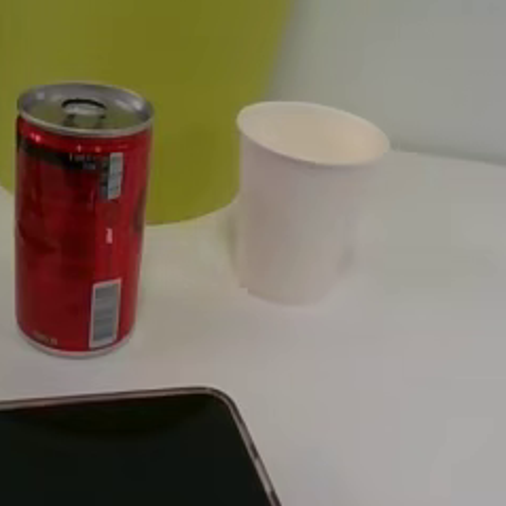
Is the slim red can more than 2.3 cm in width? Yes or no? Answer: Yes.
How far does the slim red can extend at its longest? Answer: 11.1 cm.
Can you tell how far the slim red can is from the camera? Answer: 30.3 cm.
